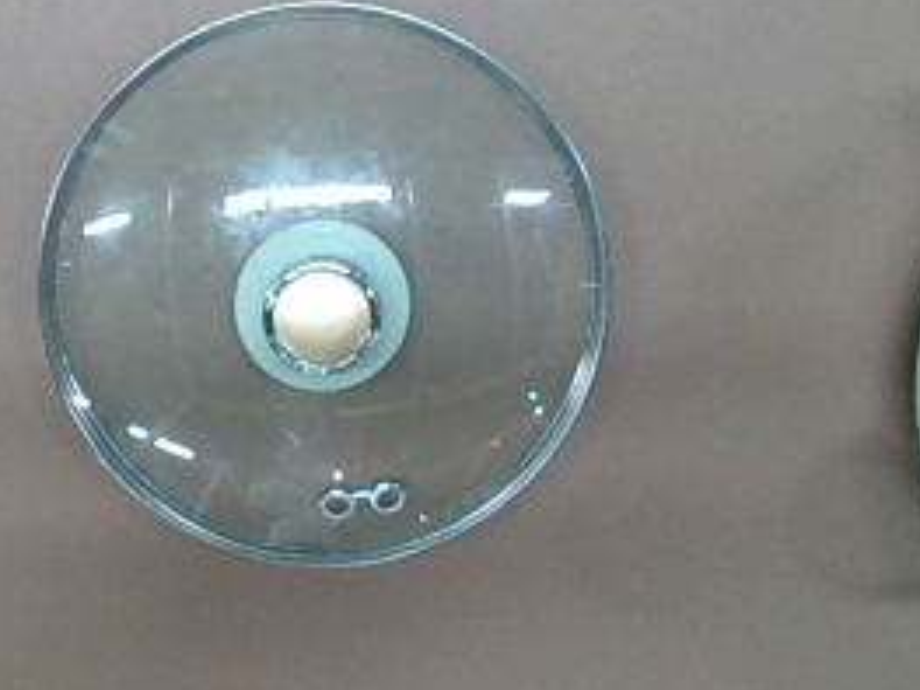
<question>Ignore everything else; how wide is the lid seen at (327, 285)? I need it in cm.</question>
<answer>I'd put it at 24.0 cm.</answer>
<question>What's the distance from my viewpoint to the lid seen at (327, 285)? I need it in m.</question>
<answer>Depth: 0.562 m.</answer>
